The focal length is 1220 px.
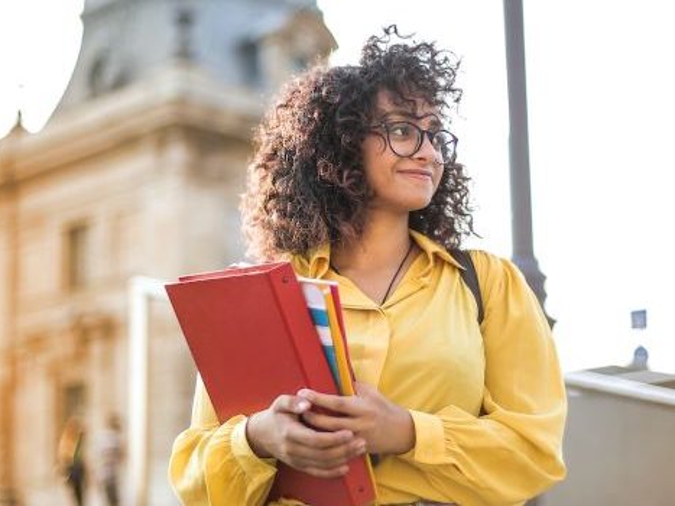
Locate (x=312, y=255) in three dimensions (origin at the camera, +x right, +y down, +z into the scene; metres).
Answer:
(-0.04, 0.00, 2.06)

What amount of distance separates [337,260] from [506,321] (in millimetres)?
311

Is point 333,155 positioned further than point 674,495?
No

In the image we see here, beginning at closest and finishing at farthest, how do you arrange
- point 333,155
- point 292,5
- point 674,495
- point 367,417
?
point 367,417 → point 333,155 → point 674,495 → point 292,5

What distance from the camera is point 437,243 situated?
207 cm

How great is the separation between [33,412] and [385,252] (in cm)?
1062

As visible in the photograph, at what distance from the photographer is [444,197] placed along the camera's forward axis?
7.12 ft

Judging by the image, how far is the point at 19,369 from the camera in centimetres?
1243

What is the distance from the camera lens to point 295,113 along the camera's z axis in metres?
2.13

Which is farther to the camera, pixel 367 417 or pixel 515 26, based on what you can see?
pixel 515 26

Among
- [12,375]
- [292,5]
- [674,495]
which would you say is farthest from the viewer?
[292,5]

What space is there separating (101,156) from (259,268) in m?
11.7

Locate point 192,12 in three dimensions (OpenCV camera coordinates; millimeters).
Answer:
(-1799, -2995, 15209)

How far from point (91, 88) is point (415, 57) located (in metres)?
12.3

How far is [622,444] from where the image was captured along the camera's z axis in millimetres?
4349

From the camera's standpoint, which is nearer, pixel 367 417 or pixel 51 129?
pixel 367 417

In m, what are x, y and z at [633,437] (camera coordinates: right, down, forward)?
(1.05, 0.65, 4.31)

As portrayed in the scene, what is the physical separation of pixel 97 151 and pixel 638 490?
387 inches

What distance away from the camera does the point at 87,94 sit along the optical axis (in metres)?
13.9

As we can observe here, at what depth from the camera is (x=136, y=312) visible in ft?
39.8

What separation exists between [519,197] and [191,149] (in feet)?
29.6

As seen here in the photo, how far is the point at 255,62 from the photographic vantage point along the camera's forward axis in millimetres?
15902

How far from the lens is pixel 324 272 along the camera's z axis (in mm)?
2025
